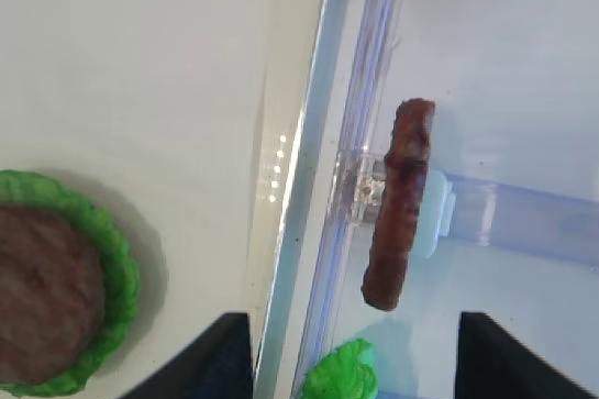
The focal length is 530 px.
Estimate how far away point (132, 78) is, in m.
0.287
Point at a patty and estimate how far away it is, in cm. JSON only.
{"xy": [52, 290], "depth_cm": 25.7}
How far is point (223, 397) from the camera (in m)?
0.098
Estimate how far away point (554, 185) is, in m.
0.283
